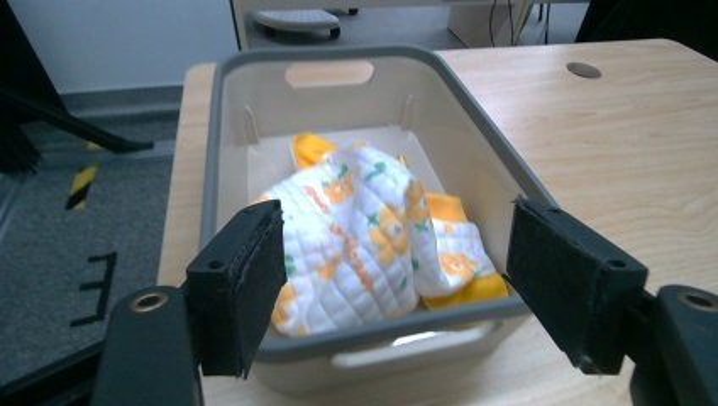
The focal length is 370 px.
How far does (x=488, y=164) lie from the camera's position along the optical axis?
26.5cm

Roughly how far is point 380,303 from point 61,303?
3.292 ft

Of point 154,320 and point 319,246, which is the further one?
point 319,246

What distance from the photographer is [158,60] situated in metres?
1.33

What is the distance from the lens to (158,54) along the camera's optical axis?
1.31 meters

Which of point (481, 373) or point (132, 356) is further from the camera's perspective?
point (481, 373)

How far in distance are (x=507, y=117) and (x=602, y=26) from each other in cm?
105.9

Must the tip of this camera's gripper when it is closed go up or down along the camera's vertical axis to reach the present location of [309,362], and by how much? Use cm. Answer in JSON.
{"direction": "down", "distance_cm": 6.5}

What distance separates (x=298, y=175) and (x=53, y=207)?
1.15 metres

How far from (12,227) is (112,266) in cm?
33.7

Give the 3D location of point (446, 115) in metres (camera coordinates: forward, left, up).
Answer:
(0.319, -0.075, 0.076)

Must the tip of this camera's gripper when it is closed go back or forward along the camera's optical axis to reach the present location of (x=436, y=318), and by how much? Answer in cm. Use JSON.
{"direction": "forward", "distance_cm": 4.4}

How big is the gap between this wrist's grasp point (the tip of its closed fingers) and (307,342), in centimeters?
6.5

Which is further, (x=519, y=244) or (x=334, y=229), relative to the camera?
(x=334, y=229)

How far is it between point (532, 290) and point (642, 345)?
1.07 inches

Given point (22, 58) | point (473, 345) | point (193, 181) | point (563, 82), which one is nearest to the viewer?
point (473, 345)

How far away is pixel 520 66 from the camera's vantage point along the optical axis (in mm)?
525

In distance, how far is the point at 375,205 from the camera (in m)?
0.19

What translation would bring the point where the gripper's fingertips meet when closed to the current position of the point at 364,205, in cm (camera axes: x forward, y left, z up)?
(8.1, 0.7, 0.6)

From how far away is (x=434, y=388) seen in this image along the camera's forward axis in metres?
0.22

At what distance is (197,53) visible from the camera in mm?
1348

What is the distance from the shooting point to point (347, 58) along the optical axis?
13.26 inches

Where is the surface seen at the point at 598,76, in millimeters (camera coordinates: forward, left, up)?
(522, -343, 181)

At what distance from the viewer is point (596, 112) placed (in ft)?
1.49

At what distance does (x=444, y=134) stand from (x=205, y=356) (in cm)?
28.9

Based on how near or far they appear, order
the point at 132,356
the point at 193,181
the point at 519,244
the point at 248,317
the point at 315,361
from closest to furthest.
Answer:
the point at 132,356 < the point at 248,317 < the point at 519,244 < the point at 315,361 < the point at 193,181

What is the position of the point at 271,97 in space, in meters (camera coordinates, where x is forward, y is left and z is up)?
(0.344, 0.082, 0.100)
